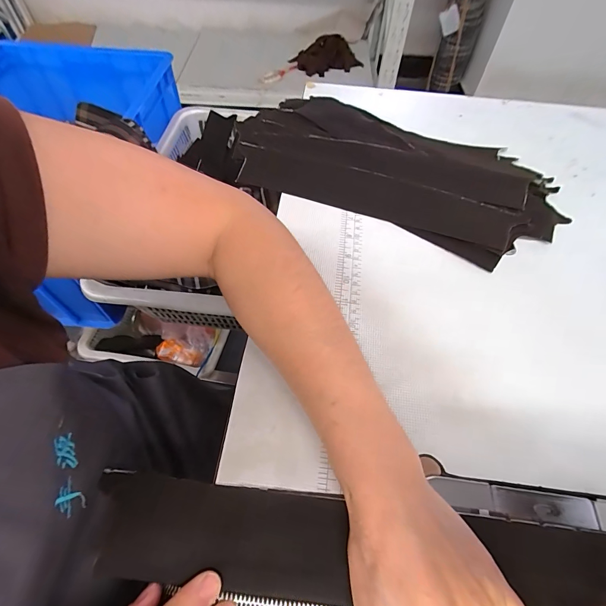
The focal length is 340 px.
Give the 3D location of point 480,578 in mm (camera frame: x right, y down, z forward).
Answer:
(92, 143, 178)

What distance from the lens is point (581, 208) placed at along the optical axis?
1.238ft

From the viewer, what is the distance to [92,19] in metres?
1.960

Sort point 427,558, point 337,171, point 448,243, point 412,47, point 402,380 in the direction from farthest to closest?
1. point 412,47
2. point 337,171
3. point 448,243
4. point 402,380
5. point 427,558

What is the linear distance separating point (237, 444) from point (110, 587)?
112 millimetres

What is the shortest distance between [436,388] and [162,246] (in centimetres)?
21.6

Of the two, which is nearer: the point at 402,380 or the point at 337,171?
the point at 402,380

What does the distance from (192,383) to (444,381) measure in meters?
0.282

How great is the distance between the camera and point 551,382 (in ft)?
0.867

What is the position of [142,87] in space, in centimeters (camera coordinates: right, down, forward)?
(-32.7, -43.8, 69.9)

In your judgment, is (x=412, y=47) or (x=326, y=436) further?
(x=412, y=47)

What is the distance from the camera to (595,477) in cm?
22.8

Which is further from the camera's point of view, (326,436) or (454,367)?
(454,367)

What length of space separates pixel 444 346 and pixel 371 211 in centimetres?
15.4

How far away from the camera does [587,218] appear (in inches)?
14.67

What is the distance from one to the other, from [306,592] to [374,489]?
0.072 metres

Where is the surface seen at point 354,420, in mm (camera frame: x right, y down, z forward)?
(29, 66, 193)

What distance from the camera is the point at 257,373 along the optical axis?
259 mm

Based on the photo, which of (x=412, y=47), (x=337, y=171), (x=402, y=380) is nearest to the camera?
(x=402, y=380)

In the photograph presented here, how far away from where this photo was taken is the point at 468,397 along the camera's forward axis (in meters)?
0.254

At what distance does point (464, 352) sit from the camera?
0.274 meters

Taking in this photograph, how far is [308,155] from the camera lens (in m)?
0.385

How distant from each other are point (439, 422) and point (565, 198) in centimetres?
30.9
